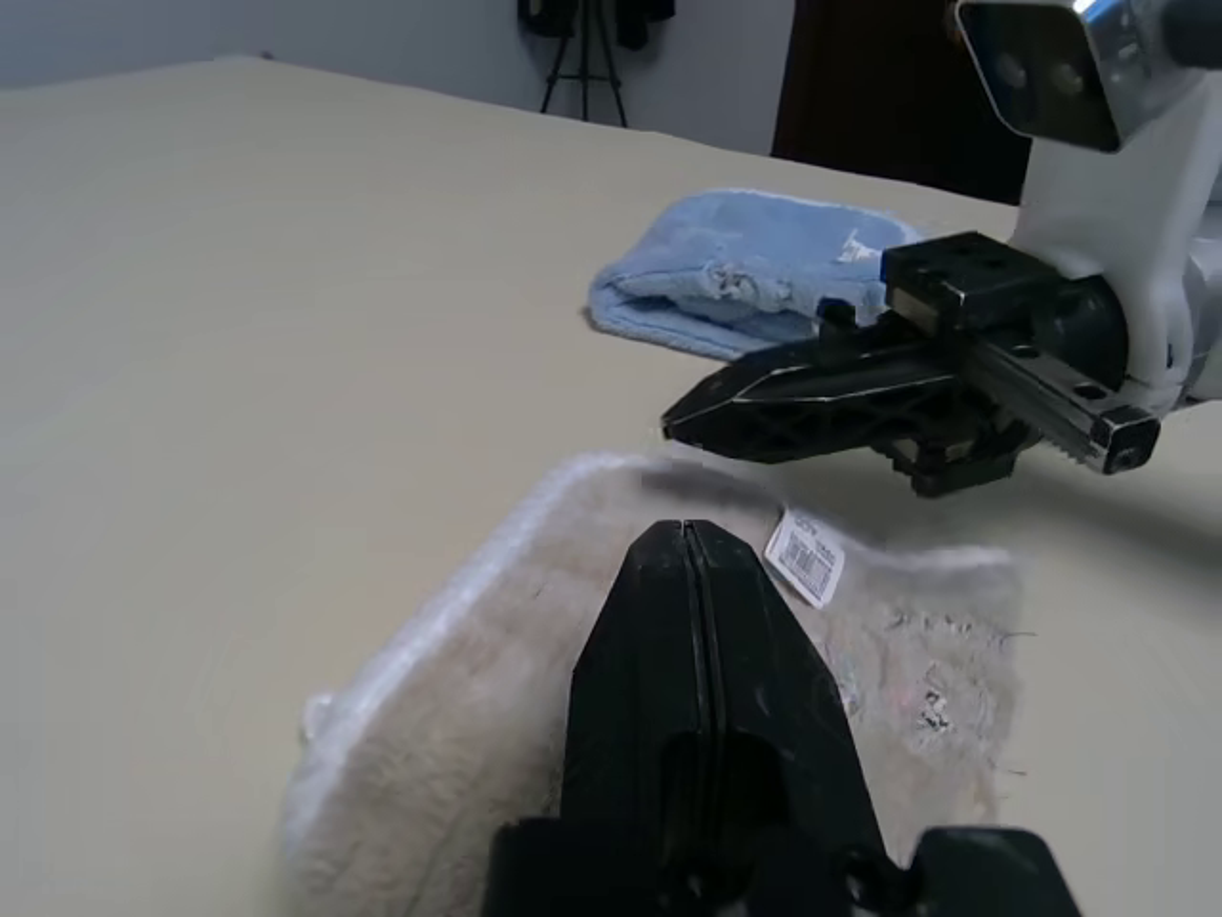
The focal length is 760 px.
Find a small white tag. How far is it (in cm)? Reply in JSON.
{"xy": [804, 553], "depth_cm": 26.2}
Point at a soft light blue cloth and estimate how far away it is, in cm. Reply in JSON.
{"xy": [728, 277], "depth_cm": 37.0}
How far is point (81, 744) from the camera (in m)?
0.203
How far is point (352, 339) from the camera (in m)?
0.382
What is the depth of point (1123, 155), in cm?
19.3
